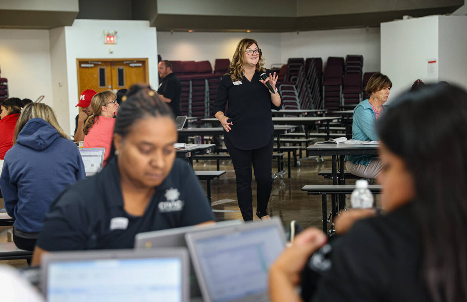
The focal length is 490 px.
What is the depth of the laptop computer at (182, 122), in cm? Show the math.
Edge pixels: (181, 115), (181, 129)
Real span ≈ 19.0 cm
Span in the image = 129 − 115 = 14 px
Distance = focal length × real span ÷ span in the image = 490 × 19.0 ÷ 14 = 665.0 cm
